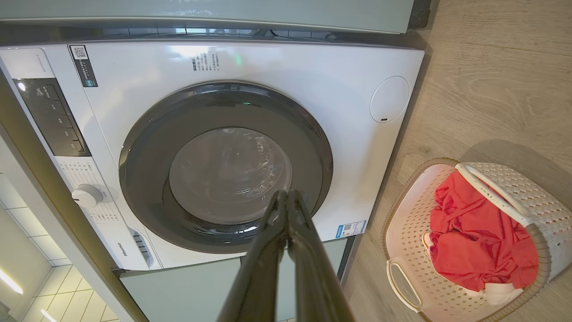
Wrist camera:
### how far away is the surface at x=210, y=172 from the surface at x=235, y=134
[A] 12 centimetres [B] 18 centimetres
[A]

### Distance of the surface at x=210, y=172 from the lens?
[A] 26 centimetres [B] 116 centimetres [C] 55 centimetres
[C]

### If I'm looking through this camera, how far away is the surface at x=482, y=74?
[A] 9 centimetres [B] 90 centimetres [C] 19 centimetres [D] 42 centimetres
[D]

